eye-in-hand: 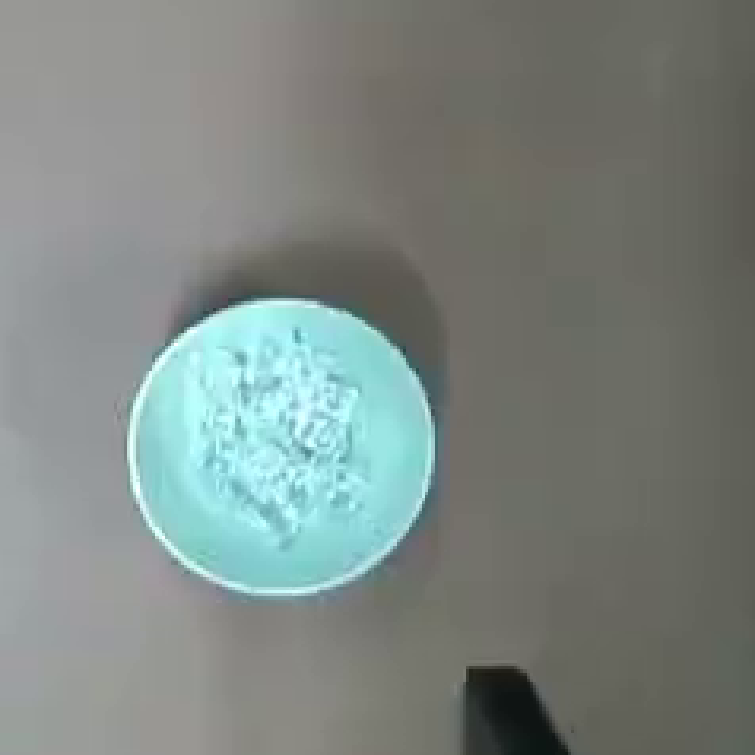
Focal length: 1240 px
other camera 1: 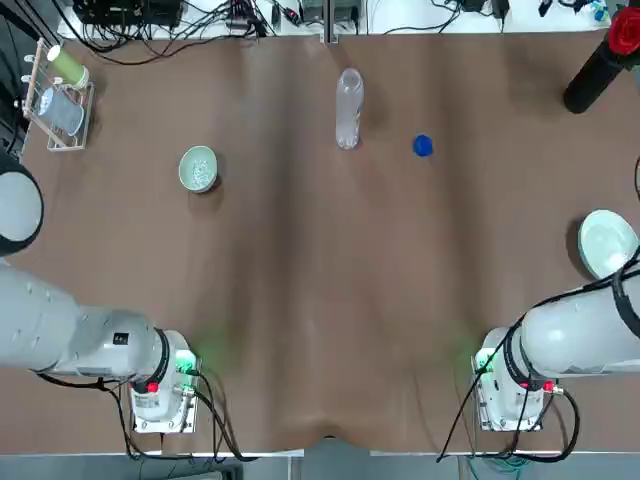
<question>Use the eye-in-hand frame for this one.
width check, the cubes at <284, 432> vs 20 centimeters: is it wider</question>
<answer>no</answer>
